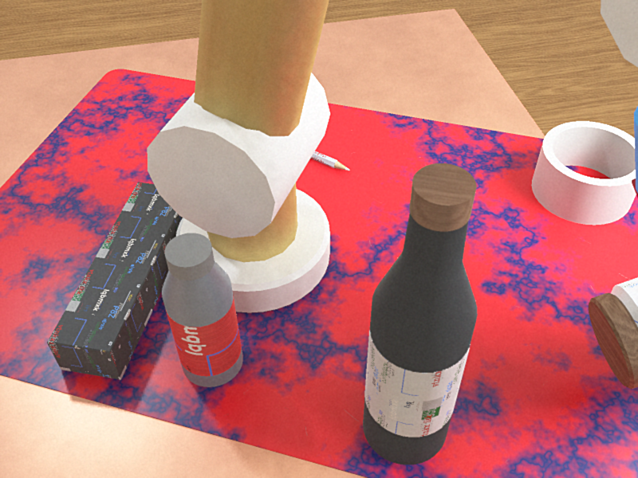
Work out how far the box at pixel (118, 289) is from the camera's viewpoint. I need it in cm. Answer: Approx. 53.0 cm.
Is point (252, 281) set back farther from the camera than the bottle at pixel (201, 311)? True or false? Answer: True.
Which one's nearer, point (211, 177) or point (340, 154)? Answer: Point (211, 177).
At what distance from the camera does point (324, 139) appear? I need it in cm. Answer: Approx. 71.8 cm.
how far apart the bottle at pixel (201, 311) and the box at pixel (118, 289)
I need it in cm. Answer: Approx. 11.4 cm.
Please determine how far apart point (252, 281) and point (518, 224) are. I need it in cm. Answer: Approx. 25.7 cm.
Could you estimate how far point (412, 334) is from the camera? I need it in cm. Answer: Approx. 36.6 cm.
